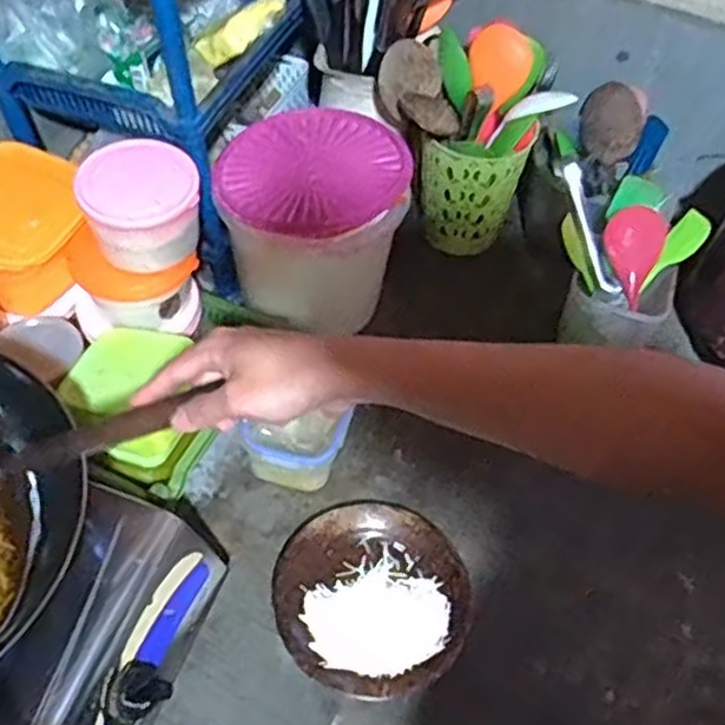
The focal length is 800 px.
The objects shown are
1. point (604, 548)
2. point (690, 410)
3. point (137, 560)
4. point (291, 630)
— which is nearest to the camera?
point (690, 410)

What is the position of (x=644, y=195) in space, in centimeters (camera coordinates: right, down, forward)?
(32.5, -19.3, 92.1)

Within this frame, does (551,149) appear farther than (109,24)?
Yes

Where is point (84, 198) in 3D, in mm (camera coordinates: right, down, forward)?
(-255, -150, 735)

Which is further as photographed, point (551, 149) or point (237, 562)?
point (551, 149)

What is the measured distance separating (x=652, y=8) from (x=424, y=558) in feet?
2.297

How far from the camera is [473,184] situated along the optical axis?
962 millimetres

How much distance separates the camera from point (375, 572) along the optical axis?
800 millimetres

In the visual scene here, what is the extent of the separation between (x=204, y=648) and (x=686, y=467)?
0.500 meters

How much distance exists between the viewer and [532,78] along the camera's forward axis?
3.034 ft

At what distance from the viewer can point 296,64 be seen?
1164 millimetres

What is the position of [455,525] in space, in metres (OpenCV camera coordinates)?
(0.099, 0.173, 0.850)

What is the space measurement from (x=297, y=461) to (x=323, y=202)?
0.266 meters

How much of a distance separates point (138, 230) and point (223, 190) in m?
0.116

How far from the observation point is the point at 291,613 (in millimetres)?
761

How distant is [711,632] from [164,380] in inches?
24.67

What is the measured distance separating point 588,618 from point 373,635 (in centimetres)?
22.0

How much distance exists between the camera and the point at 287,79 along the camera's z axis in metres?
1.176

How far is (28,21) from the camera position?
2.759ft

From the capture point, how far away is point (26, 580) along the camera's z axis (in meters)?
0.609

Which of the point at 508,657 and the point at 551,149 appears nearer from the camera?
the point at 508,657

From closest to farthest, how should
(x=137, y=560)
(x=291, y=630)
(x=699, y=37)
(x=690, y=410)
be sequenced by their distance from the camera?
1. (x=690, y=410)
2. (x=137, y=560)
3. (x=291, y=630)
4. (x=699, y=37)

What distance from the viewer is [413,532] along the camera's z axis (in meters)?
0.824
